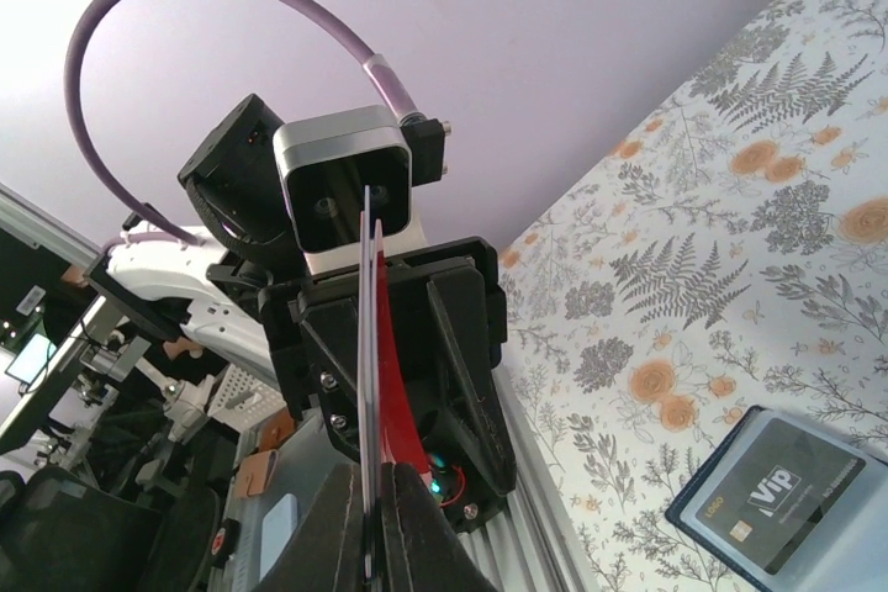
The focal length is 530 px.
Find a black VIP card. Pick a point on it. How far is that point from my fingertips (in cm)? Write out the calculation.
Where the fingertips would meet: at (380, 489), depth ~ 9.5 cm
Black VIP card: at (791, 477), depth ~ 32.1 cm
Ahead = object depth - fingertip depth = 32.1 - 9.5 = 22.6 cm
Right of the fingertips ~ 25.7 cm
Down from the fingertips ~ 7.5 cm
Total distance = sqrt(ahead**2 + right**2 + down**2) = sqrt(22.6**2 + 25.7**2 + 7.5**2) = 35.0 cm
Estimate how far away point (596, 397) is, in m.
0.49
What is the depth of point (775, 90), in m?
0.54
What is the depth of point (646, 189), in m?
0.61
